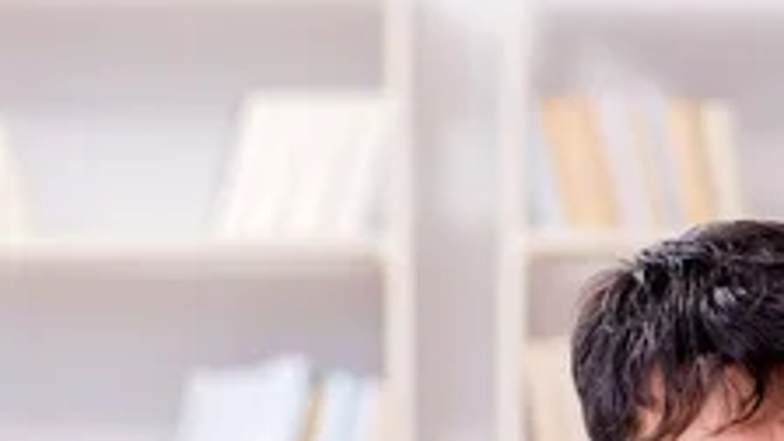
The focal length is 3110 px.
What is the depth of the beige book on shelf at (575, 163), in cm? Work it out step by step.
Edge pixels: (563, 95), (594, 230)
Actual size ~ 20.0 cm
Size in the image = sqrt((594 - 563)**2 + (230 - 95)**2) = 139 px
Distance = focal length * actual size / size in the image = 3110 * 20.0 / 139 = 447.5 cm
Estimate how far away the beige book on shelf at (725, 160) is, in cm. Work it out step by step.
Edge pixels: (715, 99), (729, 219)
Actual size ~ 17.5 cm
Size in the image = sqrt((729 - 715)**2 + (219 - 99)**2) = 121 px
Distance = focal length * actual size / size in the image = 3110 * 17.5 / 121 = 449.8 cm
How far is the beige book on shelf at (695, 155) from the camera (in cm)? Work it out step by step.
Edge pixels: (682, 99), (701, 224)
Actual size ~ 18.4 cm
Size in the image = sqrt((701 - 682)**2 + (224 - 99)**2) = 126 px
Distance = focal length * actual size / size in the image = 3110 * 18.4 / 126 = 454.2 cm
